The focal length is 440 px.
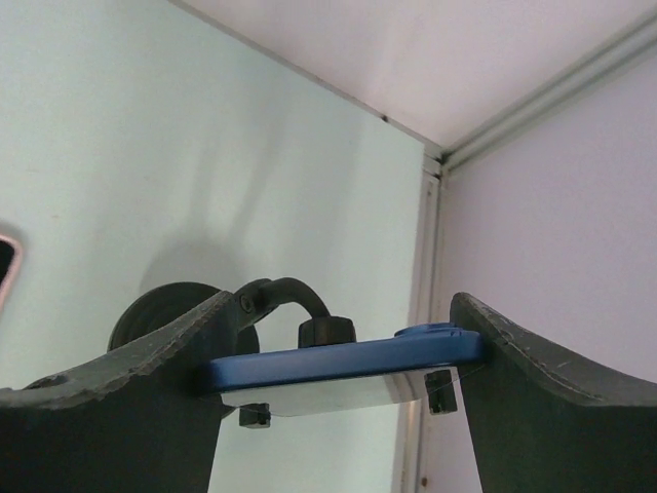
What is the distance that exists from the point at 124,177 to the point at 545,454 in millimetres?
423

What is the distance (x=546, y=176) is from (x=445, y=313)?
0.212 m

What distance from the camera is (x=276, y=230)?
0.478 m

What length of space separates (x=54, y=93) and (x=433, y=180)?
1.566 ft

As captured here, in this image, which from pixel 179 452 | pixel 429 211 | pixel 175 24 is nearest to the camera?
pixel 179 452

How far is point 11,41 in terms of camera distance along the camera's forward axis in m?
0.405

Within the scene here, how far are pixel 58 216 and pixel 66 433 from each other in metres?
0.377

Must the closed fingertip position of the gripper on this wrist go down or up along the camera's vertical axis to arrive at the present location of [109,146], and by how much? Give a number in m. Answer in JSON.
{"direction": "up", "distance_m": 0.112}

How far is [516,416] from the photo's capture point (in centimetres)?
8.8

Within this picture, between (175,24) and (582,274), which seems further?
(175,24)

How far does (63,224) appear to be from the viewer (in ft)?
1.245

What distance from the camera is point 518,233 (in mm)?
524

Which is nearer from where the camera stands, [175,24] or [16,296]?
[16,296]

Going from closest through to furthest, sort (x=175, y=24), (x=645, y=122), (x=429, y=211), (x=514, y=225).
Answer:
(x=645, y=122), (x=175, y=24), (x=514, y=225), (x=429, y=211)

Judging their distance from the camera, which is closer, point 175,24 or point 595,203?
point 595,203

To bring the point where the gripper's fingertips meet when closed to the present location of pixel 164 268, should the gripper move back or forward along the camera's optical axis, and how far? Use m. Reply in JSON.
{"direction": "forward", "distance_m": 0.260}

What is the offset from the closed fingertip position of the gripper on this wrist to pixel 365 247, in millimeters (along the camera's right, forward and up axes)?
(41, 382, 17)

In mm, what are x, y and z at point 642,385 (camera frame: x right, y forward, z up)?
(52, 71, -23)

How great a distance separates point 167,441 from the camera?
9.2 centimetres

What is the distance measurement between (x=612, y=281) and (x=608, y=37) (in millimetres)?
272

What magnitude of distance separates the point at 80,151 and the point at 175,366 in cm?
37.9

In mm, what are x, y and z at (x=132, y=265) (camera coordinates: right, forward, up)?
(-173, 397, -17)

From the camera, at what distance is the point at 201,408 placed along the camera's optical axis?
0.112 metres

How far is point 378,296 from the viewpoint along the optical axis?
1.699 ft

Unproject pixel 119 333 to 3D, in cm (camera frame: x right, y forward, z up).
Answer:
(-15.2, 32.6, -6.3)

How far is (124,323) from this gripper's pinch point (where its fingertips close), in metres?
0.240

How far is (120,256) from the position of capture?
394mm
